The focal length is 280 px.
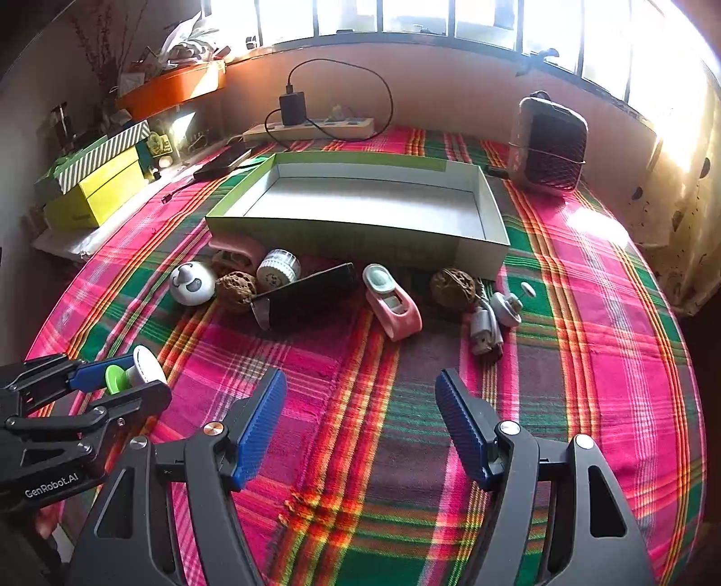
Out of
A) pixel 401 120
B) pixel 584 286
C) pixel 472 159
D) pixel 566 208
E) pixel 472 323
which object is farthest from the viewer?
pixel 401 120

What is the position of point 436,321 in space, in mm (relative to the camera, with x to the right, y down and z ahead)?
(50, 12, 172)

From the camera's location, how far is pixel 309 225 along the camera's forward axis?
0.19 m

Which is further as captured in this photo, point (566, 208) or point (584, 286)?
point (566, 208)

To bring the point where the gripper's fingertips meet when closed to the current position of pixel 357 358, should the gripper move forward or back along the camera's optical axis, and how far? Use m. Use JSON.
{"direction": "forward", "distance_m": 0.029}

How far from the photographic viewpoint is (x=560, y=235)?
240 millimetres

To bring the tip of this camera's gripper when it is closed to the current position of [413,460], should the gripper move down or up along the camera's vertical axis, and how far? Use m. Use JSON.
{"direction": "down", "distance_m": 0.041}

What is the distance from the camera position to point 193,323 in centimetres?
17.6

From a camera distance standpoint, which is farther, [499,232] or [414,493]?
[499,232]

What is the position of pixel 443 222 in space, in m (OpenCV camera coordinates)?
(0.079, -0.074, 0.242)

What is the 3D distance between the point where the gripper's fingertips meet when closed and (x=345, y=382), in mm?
22

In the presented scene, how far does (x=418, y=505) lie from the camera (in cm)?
10.3

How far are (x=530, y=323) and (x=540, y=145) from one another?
24.8 centimetres

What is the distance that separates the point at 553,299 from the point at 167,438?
28.7 cm

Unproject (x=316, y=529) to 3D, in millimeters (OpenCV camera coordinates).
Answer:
(-20, 106, 96)

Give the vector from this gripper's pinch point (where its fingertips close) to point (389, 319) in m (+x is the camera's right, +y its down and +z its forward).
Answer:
(0.016, -0.027, 0.023)

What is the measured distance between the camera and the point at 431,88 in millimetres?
418

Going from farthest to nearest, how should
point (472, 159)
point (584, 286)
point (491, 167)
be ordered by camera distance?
1. point (472, 159)
2. point (491, 167)
3. point (584, 286)

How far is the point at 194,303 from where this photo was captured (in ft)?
0.58

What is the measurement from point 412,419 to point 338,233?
0.13 m

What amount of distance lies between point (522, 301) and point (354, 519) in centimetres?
17.8

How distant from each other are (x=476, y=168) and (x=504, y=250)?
0.467ft

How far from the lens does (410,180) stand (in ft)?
0.95

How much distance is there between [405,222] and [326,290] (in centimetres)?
12.0

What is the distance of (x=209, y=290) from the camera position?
0.18 metres

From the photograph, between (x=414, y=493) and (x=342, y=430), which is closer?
(x=414, y=493)

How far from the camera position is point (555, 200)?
29.8 centimetres
